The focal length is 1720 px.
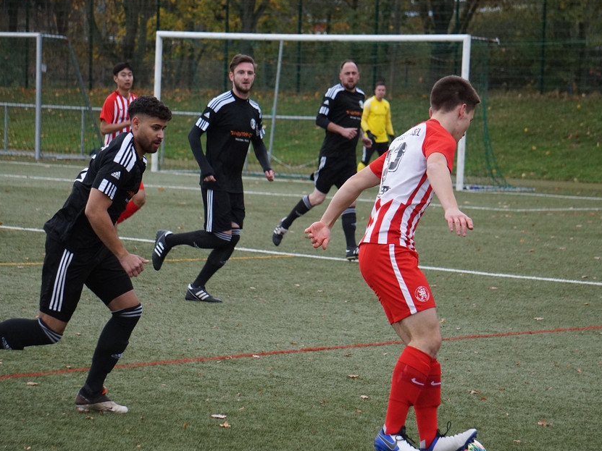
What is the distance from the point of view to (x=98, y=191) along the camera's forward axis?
834 centimetres

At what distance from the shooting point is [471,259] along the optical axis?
778 inches

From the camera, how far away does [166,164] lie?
45718 millimetres

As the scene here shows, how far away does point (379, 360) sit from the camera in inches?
446

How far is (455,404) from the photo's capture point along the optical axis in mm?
9619

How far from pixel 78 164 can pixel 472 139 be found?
10.3m

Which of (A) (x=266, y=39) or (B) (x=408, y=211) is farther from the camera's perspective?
(A) (x=266, y=39)

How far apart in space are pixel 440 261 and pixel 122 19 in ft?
139

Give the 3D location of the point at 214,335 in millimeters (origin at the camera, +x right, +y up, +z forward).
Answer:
(-622, -795, 12394)

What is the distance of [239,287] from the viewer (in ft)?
52.4

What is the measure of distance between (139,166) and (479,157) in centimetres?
3250

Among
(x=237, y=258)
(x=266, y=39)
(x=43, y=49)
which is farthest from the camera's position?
(x=43, y=49)

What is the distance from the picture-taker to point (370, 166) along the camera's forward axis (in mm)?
8718

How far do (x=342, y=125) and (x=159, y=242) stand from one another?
20.0 feet

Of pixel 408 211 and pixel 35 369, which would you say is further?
pixel 35 369

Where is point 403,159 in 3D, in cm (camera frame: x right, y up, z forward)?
(48, 31, 798)

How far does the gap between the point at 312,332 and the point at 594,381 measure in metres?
2.74

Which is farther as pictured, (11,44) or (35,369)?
(11,44)

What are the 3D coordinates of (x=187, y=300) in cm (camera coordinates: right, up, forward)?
(-97, -65, 1476)

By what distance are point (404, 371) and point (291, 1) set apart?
52.3m

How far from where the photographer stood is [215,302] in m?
14.7

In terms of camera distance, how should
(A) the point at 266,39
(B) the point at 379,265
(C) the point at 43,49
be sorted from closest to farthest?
(B) the point at 379,265
(A) the point at 266,39
(C) the point at 43,49

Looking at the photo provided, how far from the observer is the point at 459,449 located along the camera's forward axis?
7502mm
